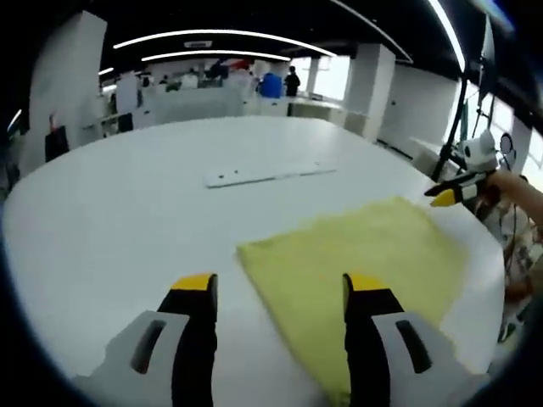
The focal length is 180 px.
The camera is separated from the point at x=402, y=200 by 33 cm.
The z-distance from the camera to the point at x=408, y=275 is 18 cm.
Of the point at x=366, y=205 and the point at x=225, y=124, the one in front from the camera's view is the point at x=366, y=205.
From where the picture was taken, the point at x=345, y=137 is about 72 cm away.
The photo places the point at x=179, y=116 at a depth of 71 cm.
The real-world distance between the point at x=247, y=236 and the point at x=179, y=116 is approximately 80 cm.
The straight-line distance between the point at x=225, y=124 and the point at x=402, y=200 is 67 cm.
